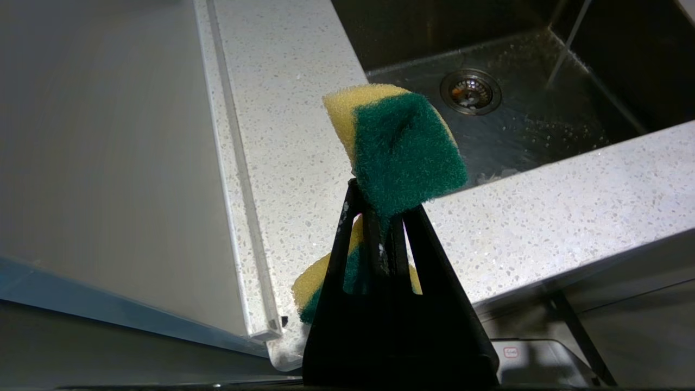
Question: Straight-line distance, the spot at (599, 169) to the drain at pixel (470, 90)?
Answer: A string stretched from the spot at (599, 169) to the drain at pixel (470, 90) would measure 37.8 centimeters.

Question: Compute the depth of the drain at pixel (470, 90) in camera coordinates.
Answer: The camera depth at the drain at pixel (470, 90) is 68.0 centimeters.

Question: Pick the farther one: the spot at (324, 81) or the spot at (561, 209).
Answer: Of the spot at (324, 81) and the spot at (561, 209), the one with the larger depth is the spot at (324, 81).

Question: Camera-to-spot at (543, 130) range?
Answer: The spot at (543, 130) sits 63.2 centimeters from the camera.

